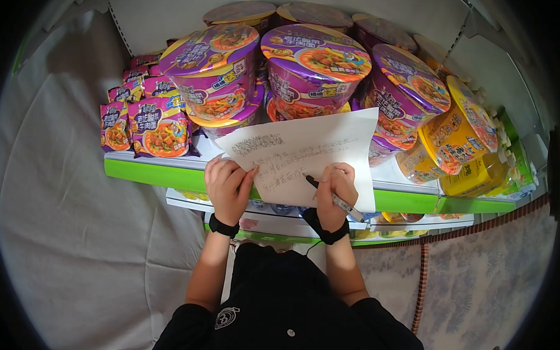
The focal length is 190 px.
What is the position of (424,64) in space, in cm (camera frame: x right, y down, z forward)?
(23.4, -17.7, 19.4)

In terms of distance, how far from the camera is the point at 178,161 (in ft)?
1.099

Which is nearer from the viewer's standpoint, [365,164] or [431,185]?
[365,164]

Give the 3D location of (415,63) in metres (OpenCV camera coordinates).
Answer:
(0.210, -0.171, 0.193)

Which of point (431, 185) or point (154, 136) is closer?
point (154, 136)

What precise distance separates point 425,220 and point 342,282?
69.8 cm

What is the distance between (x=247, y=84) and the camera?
0.223 m

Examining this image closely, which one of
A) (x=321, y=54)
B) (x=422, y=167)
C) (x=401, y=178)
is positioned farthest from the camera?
(x=401, y=178)

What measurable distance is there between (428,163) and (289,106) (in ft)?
0.898

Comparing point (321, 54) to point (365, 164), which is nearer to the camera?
point (321, 54)

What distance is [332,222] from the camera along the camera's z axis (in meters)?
0.296

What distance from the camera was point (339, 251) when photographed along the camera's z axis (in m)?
0.327

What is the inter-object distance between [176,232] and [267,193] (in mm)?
747

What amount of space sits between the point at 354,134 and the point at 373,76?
88 millimetres

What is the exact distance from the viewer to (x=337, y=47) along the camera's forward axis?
0.602 ft

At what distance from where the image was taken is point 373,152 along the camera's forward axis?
290 millimetres

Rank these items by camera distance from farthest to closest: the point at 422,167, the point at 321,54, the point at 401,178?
1. the point at 401,178
2. the point at 422,167
3. the point at 321,54

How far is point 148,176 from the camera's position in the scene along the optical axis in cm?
49.4

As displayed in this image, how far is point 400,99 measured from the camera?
7.07 inches

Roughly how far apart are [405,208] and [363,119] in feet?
0.892

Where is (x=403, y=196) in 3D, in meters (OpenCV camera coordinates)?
(0.267, 0.047, 0.339)

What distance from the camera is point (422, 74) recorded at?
0.601 feet

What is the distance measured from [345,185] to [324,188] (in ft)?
0.101
